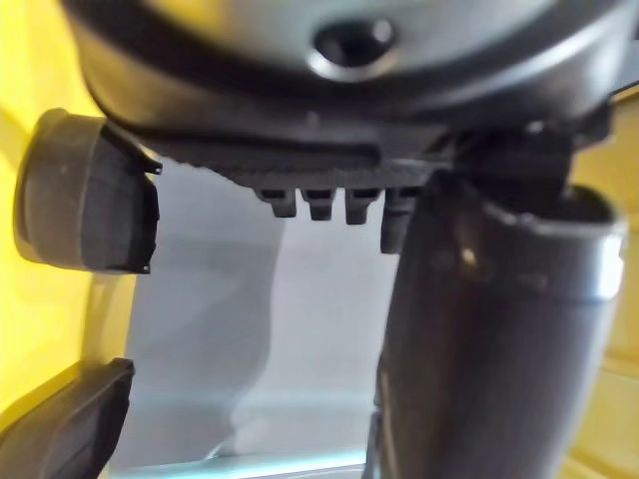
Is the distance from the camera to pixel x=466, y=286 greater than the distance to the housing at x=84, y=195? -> No
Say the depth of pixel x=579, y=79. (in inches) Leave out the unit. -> 1.7
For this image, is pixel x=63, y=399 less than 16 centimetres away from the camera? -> No
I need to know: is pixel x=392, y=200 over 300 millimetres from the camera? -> No
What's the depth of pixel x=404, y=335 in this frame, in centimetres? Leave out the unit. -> 6.1
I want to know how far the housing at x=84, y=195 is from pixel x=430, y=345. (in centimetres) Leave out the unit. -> 27.7
